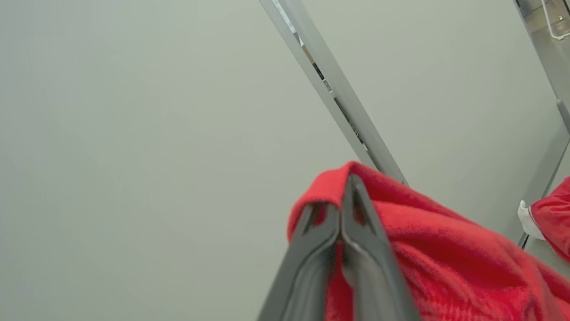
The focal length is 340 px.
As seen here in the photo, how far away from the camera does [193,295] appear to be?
19.81 inches

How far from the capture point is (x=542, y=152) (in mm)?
1054

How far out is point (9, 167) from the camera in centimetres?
43.1

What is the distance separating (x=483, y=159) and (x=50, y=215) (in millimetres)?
972

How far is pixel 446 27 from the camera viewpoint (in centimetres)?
90.1

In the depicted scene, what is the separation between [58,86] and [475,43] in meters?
1.047

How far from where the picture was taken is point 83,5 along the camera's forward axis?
501 millimetres

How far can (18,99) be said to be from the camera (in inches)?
17.62

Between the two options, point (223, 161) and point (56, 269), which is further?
point (223, 161)

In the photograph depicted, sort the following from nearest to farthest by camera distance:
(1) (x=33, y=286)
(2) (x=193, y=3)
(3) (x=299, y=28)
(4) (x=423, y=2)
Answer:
(1) (x=33, y=286) < (2) (x=193, y=3) < (3) (x=299, y=28) < (4) (x=423, y=2)

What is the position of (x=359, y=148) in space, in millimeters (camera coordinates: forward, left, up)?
(701, -161, 25)

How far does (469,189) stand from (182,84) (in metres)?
0.749

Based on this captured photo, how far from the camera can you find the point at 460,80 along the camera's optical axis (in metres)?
0.895

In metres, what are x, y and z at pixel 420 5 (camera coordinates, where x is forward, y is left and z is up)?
(0.860, -0.367, 0.421)

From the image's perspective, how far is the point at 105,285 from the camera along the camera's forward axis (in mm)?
456

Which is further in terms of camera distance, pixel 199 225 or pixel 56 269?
pixel 199 225

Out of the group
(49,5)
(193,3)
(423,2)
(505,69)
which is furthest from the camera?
(505,69)

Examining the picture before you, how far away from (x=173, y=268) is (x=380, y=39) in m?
0.650

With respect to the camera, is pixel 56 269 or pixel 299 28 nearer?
pixel 56 269

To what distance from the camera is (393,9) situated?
0.809 meters

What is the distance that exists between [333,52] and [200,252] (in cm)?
47.2

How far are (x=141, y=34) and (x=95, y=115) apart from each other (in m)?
0.143

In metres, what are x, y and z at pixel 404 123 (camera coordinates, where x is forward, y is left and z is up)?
(0.769, -0.288, 0.089)
